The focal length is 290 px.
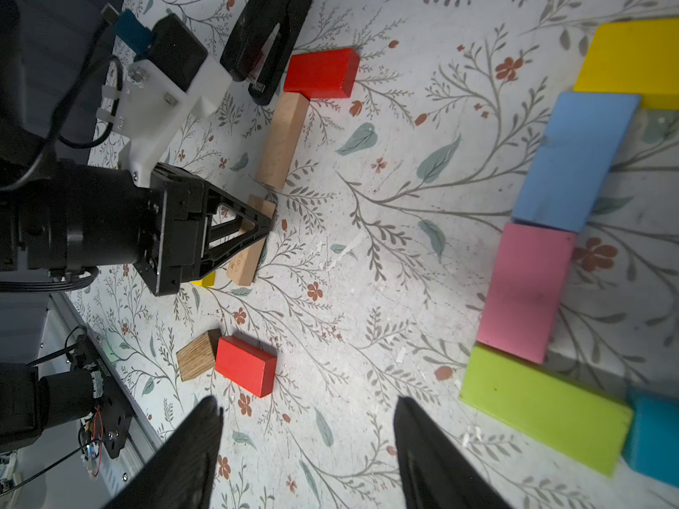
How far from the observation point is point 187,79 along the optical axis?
156 mm

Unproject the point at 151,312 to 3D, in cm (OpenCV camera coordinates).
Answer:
(-24.0, 6.9, 33.9)

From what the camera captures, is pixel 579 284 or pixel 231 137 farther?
pixel 231 137

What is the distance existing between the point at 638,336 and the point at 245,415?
26.6 centimetres

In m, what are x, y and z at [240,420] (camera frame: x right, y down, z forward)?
(-0.092, 0.143, 0.256)

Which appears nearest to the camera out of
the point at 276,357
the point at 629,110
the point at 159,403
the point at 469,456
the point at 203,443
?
the point at 203,443

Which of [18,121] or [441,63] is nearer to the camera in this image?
[18,121]

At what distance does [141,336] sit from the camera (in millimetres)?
348

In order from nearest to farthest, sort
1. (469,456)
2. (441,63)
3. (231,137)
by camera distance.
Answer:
1. (469,456)
2. (441,63)
3. (231,137)

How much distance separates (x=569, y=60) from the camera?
16.5 cm

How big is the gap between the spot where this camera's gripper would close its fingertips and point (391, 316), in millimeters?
113

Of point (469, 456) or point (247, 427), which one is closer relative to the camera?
point (469, 456)

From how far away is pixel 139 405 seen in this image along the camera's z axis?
336 mm

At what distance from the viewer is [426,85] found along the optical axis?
7.84 inches

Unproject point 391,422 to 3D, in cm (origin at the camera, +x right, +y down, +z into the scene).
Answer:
(3.3, 10.3, 19.4)

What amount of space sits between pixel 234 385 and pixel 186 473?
215 millimetres

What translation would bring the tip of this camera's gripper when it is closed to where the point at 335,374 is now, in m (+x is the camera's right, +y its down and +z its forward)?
(0.006, 0.034, 0.120)

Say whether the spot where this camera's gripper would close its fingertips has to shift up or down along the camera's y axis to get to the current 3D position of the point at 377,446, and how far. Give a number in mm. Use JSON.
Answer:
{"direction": "down", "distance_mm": 71}

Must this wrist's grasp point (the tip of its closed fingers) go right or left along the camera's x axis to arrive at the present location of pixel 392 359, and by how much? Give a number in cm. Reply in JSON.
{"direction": "right", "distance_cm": 4.4}

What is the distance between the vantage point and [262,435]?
0.798 ft

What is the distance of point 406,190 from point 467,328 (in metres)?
0.089

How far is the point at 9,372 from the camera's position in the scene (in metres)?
0.299

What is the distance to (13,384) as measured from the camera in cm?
29.7

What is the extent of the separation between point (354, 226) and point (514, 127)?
0.110 meters

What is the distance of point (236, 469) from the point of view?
0.255 meters

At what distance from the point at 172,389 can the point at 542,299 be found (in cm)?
35.0

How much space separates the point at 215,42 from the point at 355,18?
18.7 centimetres
